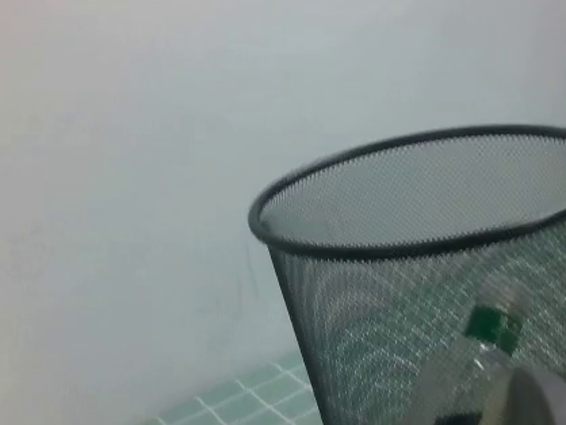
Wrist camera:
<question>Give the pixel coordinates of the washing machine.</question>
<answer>I'd need a view that shows the washing machine, and this one doesn't.</answer>
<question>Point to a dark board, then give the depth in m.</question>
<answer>This photo doesn't show any dark board.</answer>
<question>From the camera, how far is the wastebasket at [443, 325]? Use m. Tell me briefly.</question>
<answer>The distance between the lens and the wastebasket at [443, 325] is 0.490 metres.</answer>
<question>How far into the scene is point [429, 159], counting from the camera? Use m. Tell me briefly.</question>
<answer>The camera sees point [429, 159] at a depth of 0.637 metres.</answer>
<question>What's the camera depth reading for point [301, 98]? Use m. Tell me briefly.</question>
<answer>The camera sees point [301, 98] at a depth of 0.831 metres.</answer>
